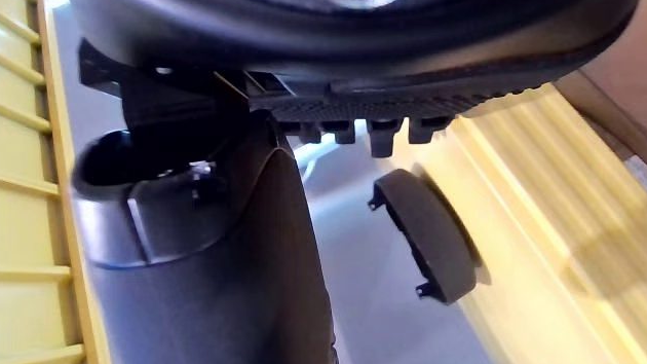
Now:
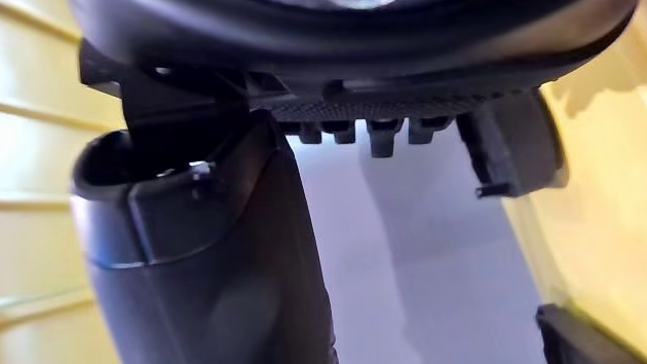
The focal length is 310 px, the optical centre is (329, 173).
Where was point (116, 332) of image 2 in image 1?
on the gripper
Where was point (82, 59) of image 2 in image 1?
on the gripper
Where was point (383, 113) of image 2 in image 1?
on the gripper
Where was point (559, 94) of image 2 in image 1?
[452, 197]
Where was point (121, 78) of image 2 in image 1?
on the gripper
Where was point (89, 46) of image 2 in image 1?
on the gripper
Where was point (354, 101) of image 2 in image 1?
on the gripper
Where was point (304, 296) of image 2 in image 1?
on the gripper
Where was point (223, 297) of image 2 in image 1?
on the gripper
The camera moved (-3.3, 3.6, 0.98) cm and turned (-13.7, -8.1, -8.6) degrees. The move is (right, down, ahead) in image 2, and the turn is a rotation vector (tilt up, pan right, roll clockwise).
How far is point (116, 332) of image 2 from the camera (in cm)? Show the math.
In image 1: it moves with the camera, so can't triangulate
Estimated depth ≈ 5.9 cm
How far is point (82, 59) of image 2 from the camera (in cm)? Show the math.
In image 1: it moves with the camera, so can't triangulate
Estimated depth ≈ 6.3 cm
